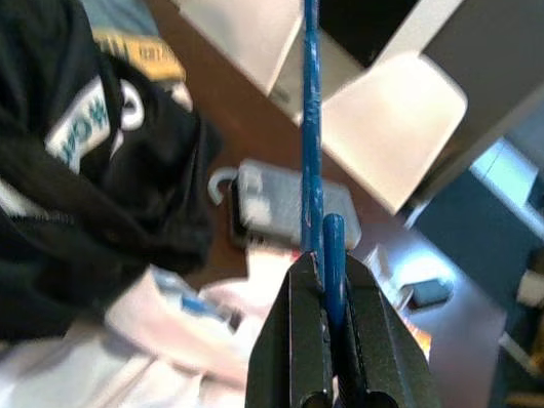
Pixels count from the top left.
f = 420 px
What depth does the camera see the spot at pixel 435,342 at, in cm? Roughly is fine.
53 cm
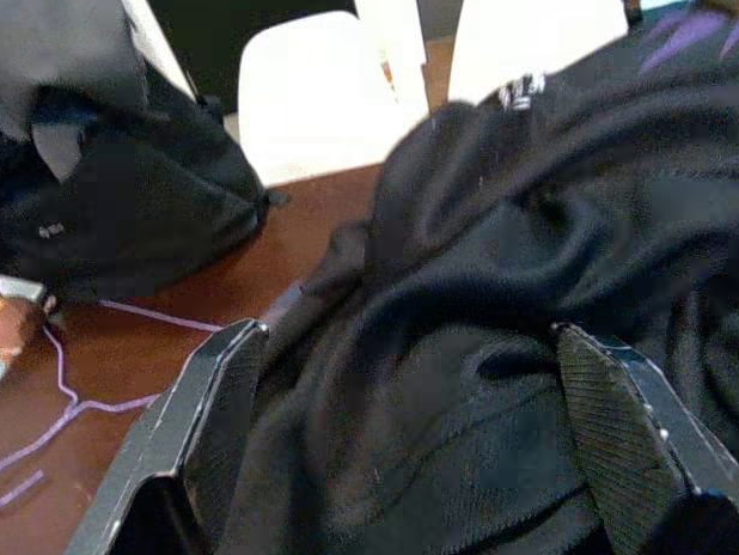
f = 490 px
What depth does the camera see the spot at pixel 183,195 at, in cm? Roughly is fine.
44 cm
